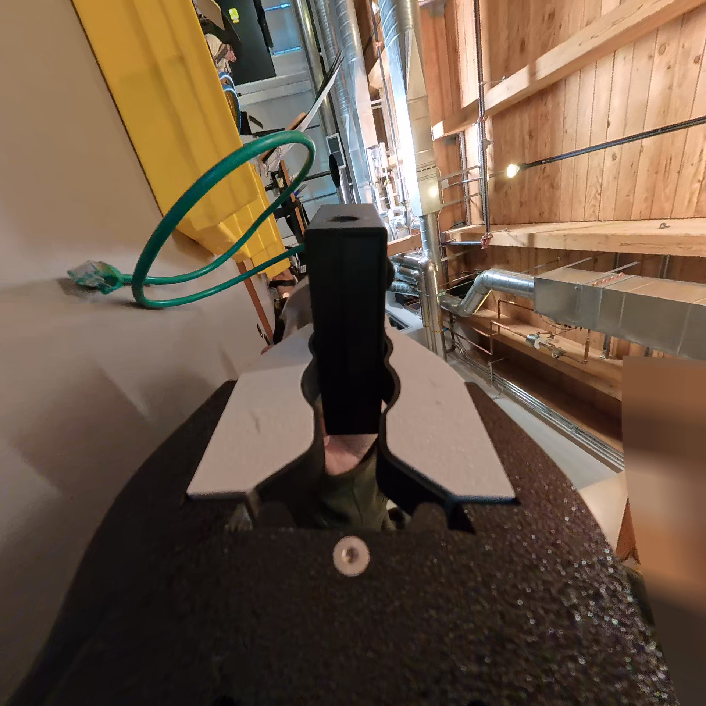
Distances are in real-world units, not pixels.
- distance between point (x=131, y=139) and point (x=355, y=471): 38.6cm.
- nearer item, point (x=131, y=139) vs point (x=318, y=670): Point (x=318, y=670).
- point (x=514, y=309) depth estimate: 387.5cm.
